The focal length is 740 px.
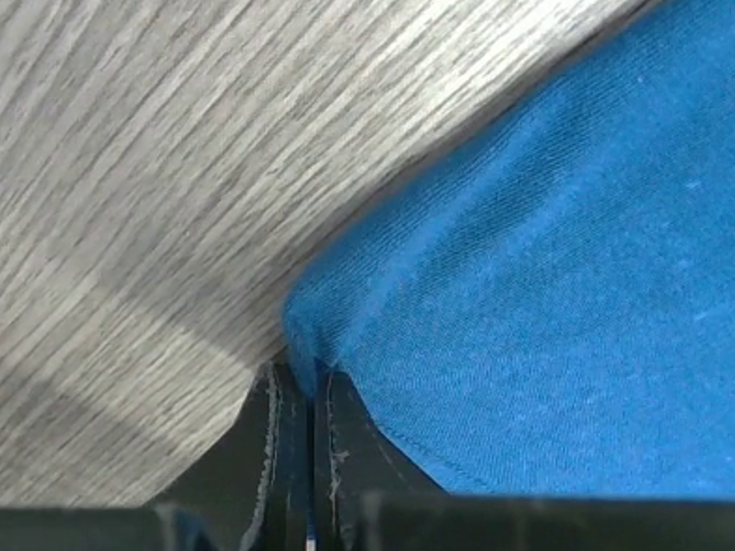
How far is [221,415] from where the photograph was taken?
161 mm

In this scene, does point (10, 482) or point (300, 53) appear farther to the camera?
point (10, 482)

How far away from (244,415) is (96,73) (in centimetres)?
5.6

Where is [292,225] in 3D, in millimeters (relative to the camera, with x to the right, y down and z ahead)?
(-13, -9, 130)

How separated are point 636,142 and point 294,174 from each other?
0.06 m

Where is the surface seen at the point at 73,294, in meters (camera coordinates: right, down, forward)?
(-0.056, 0.004, 0.136)

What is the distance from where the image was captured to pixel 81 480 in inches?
6.77

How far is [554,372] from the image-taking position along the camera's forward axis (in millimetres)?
157

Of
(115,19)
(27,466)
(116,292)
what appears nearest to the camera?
(115,19)

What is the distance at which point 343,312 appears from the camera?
138mm

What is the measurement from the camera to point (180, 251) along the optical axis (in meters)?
0.13

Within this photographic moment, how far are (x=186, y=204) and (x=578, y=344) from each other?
8.3 centimetres

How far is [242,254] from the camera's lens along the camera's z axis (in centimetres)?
13.3

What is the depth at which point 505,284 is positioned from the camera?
0.459 feet

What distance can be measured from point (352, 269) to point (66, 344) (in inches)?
2.39

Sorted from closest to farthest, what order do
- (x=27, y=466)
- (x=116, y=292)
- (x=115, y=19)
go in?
1. (x=115, y=19)
2. (x=116, y=292)
3. (x=27, y=466)

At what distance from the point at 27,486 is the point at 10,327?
5.4cm

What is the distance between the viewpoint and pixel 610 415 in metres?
0.17

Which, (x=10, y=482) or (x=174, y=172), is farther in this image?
(x=10, y=482)

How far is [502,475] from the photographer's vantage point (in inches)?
7.01

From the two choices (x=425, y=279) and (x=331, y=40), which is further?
(x=425, y=279)

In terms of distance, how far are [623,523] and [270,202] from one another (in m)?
0.10

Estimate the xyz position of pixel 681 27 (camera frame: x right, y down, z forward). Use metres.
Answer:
(0.046, -0.037, 0.111)
